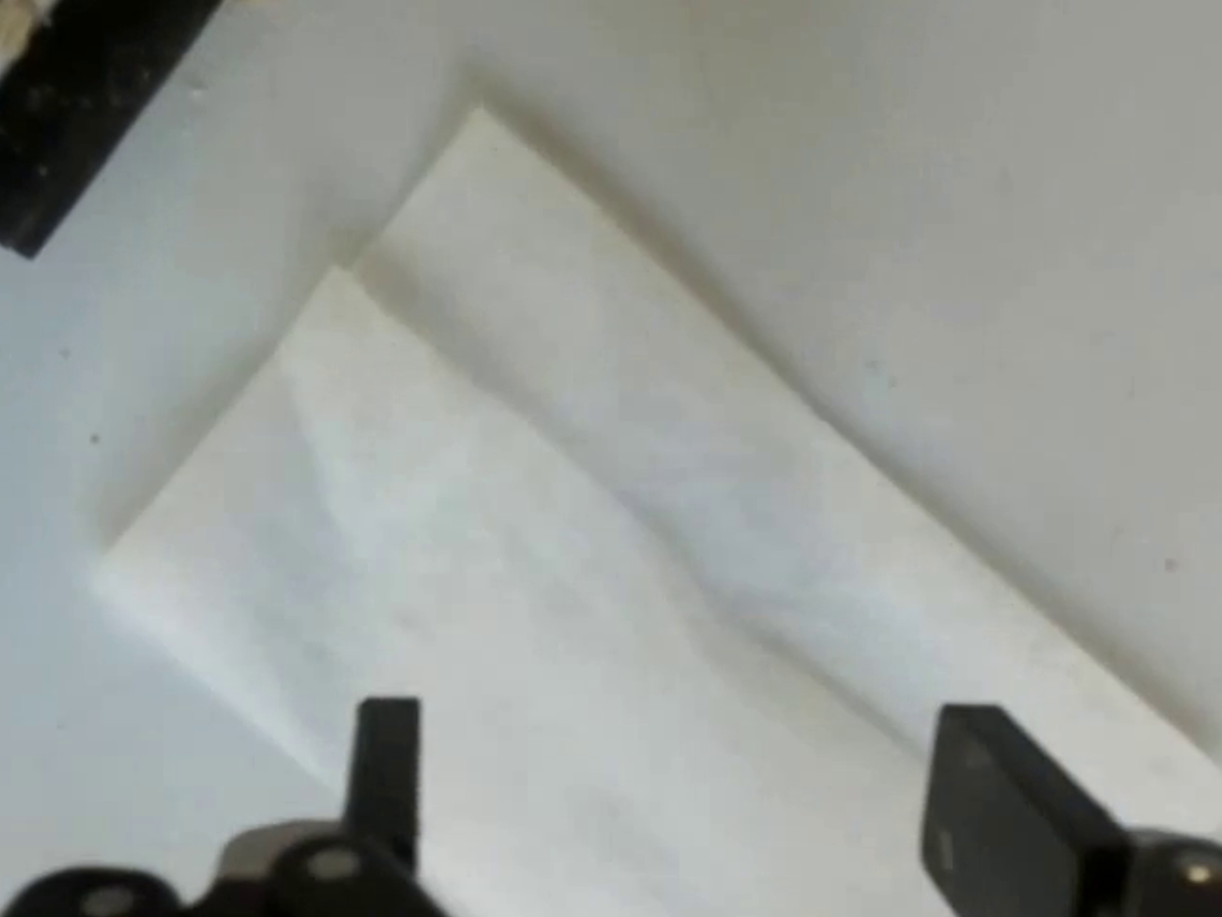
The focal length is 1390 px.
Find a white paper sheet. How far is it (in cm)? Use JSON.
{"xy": [503, 264], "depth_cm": 21.5}
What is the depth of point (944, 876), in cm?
16.2
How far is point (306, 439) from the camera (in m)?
0.219
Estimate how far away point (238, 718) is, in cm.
22.5
